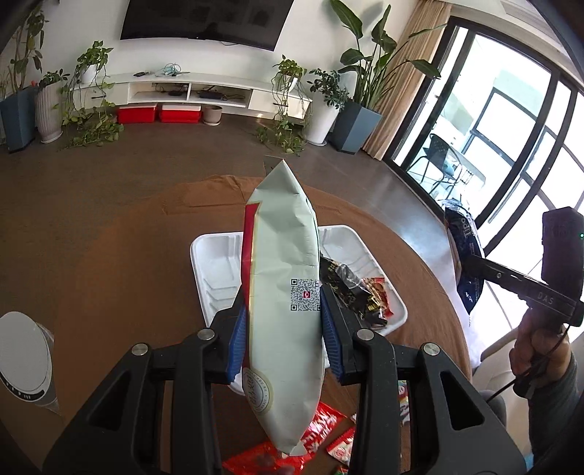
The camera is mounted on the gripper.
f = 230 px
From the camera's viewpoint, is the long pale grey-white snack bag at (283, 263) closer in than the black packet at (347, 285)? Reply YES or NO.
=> YES
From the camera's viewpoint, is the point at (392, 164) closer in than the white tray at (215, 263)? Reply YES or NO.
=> NO
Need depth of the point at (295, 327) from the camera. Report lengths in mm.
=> It's 99 mm away.
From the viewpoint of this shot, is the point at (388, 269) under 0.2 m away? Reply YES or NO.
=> NO
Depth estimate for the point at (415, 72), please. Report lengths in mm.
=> Looks like 1802 mm.
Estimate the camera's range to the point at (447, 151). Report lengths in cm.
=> Around 211.3 cm.
